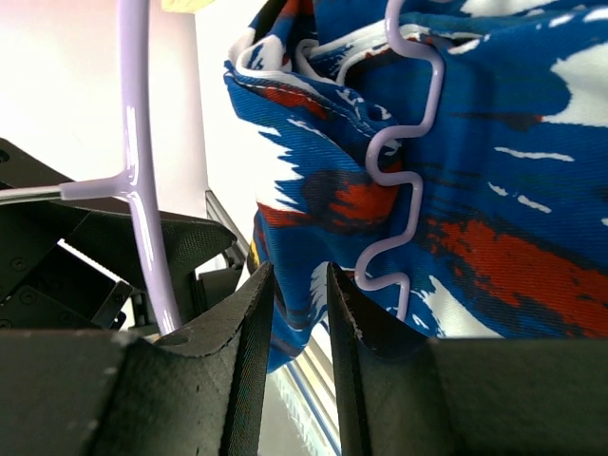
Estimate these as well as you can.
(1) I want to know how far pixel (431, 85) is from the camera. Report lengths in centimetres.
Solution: 14.3 centimetres
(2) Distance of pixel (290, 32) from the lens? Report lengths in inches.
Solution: 7.3 inches
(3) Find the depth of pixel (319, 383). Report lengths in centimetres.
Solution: 34.1 centimetres
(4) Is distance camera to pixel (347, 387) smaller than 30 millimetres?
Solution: no
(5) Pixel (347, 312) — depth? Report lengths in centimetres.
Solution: 9.4 centimetres
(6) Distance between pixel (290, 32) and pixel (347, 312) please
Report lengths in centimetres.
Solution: 15.0 centimetres
